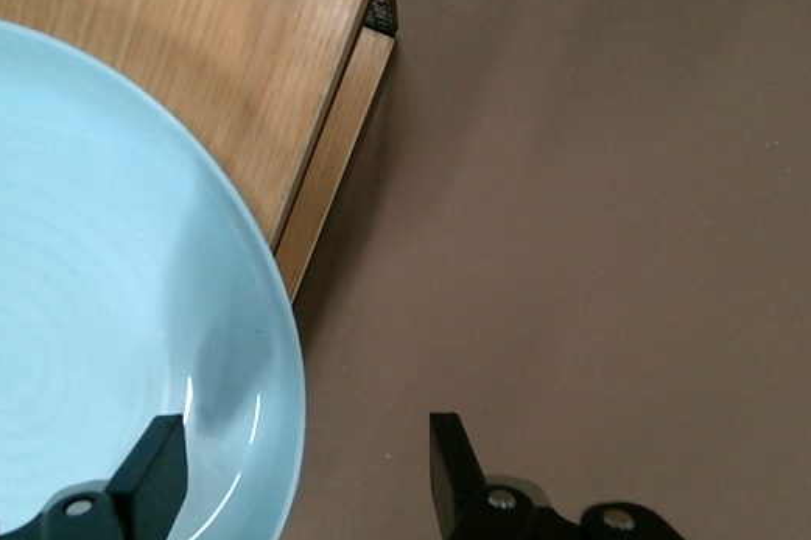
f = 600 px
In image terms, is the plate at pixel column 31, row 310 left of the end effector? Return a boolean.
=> true
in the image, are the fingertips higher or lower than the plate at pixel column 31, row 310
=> lower
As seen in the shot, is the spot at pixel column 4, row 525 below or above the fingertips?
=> below
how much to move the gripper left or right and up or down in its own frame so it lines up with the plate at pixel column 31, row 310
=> left 3.1 in, up 1.3 in
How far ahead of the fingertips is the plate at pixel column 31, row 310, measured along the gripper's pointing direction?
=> approx. 0.4 in
